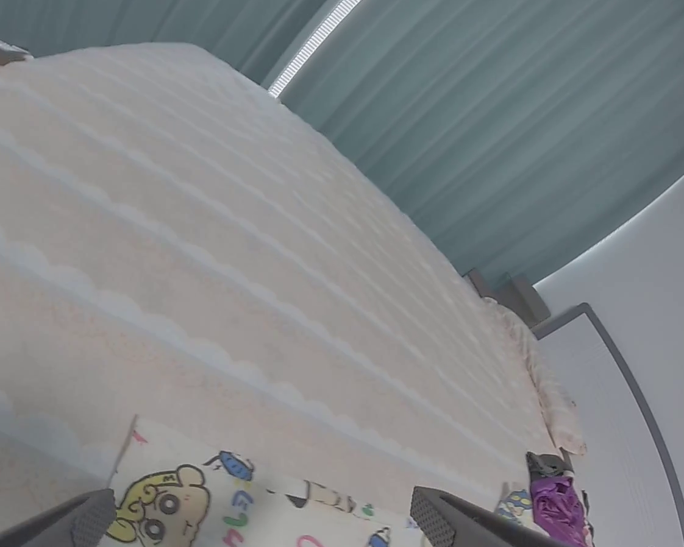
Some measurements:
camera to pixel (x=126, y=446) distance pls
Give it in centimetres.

9.5 cm

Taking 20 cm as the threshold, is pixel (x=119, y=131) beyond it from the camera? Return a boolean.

true

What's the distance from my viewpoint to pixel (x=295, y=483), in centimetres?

14.0 cm

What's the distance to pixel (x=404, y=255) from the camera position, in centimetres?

68.8 cm

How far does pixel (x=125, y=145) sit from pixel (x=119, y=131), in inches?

1.0 in

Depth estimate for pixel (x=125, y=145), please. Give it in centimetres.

22.9 cm

